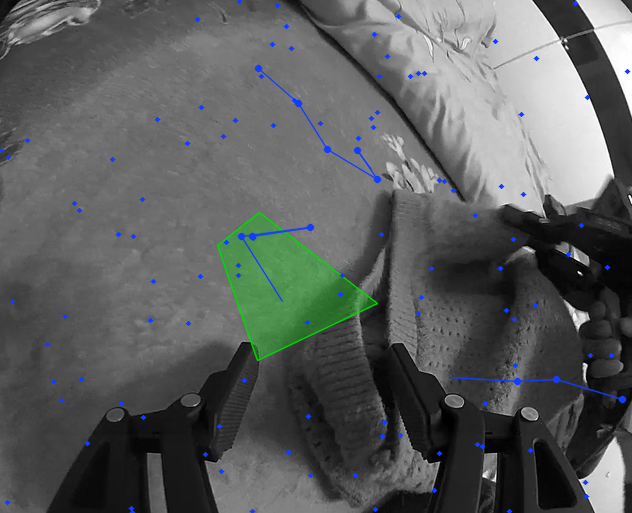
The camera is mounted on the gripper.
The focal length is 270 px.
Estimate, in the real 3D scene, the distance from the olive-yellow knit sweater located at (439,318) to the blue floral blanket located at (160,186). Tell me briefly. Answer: roughly 190 millimeters
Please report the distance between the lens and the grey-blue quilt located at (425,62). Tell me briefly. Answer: The depth is 236 millimeters.
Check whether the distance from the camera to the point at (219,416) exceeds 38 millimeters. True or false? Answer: True
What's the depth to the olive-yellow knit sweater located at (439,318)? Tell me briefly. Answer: 169 millimeters from the camera.
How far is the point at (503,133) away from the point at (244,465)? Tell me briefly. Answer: That's roughly 706 millimeters.
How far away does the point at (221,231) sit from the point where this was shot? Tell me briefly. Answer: 138 millimeters.
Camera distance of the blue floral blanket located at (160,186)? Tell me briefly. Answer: The blue floral blanket located at (160,186) sits about 122 millimeters away.
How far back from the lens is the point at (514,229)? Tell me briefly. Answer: Somewhere near 171 millimeters.
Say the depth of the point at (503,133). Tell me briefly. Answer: Roughly 462 millimeters from the viewpoint.
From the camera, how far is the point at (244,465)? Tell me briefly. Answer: About 110 millimeters from the camera.
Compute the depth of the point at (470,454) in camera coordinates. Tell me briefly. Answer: Somewhere near 45 millimeters.
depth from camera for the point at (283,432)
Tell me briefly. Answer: Somewhere near 128 millimeters.
